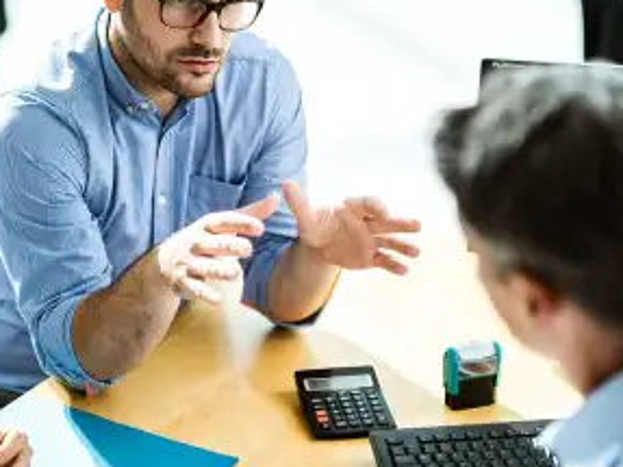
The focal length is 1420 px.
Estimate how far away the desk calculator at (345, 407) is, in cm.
202.7
